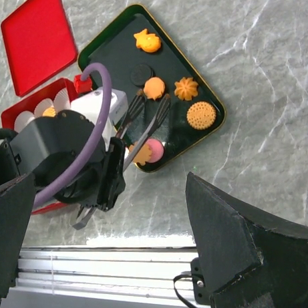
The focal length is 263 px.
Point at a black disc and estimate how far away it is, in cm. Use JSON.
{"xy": [141, 73], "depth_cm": 51.7}
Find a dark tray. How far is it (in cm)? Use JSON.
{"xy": [201, 81], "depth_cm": 44.9}
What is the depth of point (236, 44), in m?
0.448
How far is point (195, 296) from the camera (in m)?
0.423
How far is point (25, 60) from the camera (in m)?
0.685
